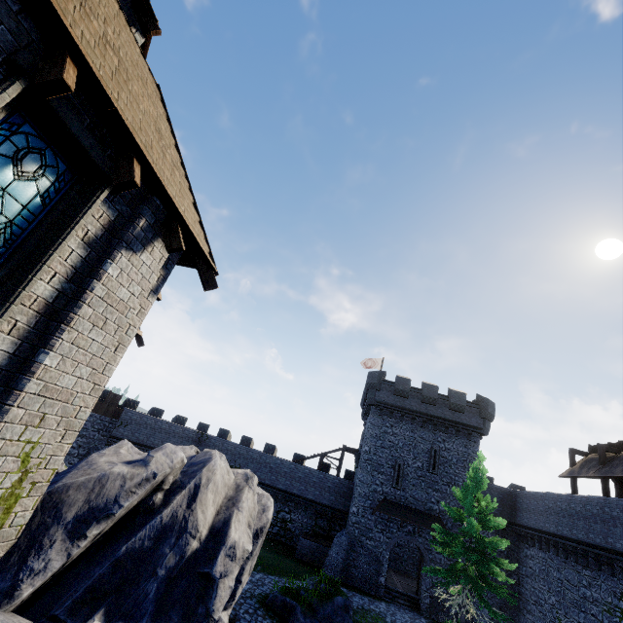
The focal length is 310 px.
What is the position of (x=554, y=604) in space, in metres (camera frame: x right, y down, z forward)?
(16.30, 19.70, 20.91)

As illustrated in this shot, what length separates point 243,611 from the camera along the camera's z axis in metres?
13.8

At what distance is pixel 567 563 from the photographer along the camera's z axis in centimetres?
2062

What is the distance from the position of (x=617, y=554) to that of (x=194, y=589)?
23166 millimetres

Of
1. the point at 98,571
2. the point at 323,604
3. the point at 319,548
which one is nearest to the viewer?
the point at 98,571

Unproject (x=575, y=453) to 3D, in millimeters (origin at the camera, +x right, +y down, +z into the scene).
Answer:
(19514, 10458, 23000)

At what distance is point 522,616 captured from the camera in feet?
78.2

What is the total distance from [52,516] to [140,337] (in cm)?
605

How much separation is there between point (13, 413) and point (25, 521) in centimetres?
198

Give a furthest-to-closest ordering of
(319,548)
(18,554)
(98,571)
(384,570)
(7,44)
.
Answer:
(319,548), (384,570), (98,571), (18,554), (7,44)

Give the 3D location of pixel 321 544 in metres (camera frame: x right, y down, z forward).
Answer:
(0.87, 19.88, 26.56)

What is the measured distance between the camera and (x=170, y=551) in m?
5.62

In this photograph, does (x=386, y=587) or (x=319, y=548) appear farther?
(x=319, y=548)

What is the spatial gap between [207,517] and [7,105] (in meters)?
7.29

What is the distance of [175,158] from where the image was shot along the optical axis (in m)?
6.64

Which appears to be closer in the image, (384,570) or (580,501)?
(580,501)

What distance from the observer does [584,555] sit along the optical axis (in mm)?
19094

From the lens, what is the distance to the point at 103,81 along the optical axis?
387 cm

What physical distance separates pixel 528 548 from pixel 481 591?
43.7ft

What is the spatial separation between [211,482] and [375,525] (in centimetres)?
2464

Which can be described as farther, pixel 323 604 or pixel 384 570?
pixel 384 570

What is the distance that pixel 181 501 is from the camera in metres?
6.27

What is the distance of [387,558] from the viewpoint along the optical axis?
24.6 metres
